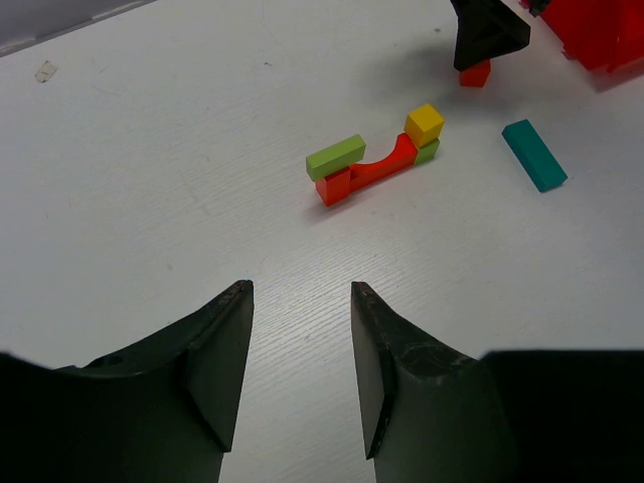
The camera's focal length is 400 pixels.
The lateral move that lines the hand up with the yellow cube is 10 cm right.
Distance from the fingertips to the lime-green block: 20 cm.
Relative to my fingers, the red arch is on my right.
